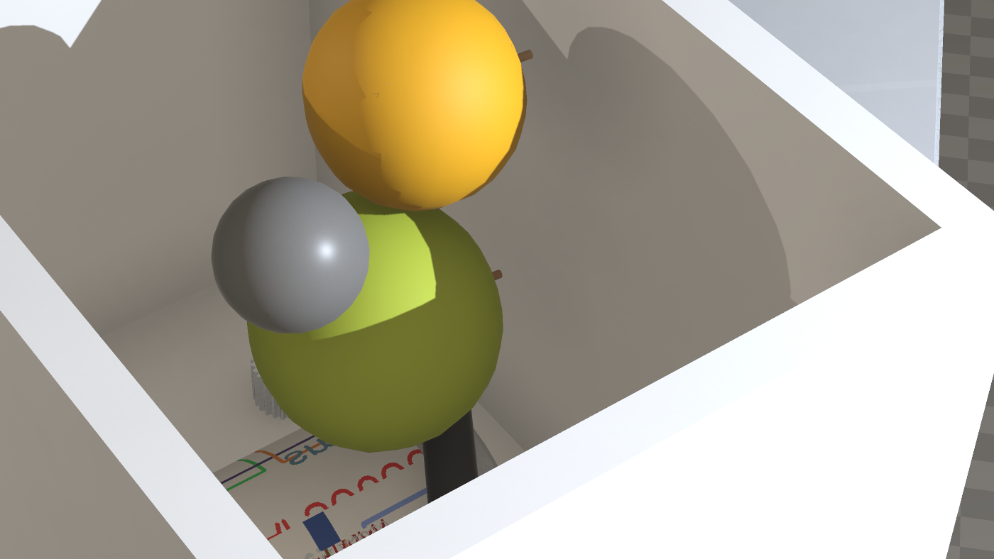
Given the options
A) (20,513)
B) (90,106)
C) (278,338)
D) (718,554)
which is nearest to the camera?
(718,554)

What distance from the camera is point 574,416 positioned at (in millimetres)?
712

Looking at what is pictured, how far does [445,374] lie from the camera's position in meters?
0.602

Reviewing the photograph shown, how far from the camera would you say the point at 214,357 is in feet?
2.559

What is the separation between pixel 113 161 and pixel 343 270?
197 mm

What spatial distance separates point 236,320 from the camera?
31.20 inches

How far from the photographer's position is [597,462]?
0.465 meters

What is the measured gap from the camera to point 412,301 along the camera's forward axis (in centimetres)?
59.4

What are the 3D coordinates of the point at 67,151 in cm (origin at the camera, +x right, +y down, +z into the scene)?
(-13.6, -4.1, 72.4)

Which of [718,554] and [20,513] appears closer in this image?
[718,554]

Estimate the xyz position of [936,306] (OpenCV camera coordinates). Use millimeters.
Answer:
(98, 6, 508)

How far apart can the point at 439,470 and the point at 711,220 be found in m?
0.108

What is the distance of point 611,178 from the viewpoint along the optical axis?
63.2cm

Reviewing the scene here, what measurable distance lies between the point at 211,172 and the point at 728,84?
0.841 feet

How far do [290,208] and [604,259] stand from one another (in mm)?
124

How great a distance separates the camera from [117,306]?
0.782 metres

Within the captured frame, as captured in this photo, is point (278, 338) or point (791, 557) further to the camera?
point (278, 338)

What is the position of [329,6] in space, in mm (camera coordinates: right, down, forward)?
(-54, -88, 738)

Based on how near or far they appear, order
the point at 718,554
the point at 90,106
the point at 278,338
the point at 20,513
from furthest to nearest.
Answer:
the point at 90,106
the point at 278,338
the point at 20,513
the point at 718,554

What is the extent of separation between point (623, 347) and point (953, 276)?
6.87 inches

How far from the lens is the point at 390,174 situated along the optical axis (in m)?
0.582

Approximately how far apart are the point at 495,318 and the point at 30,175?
0.186 metres
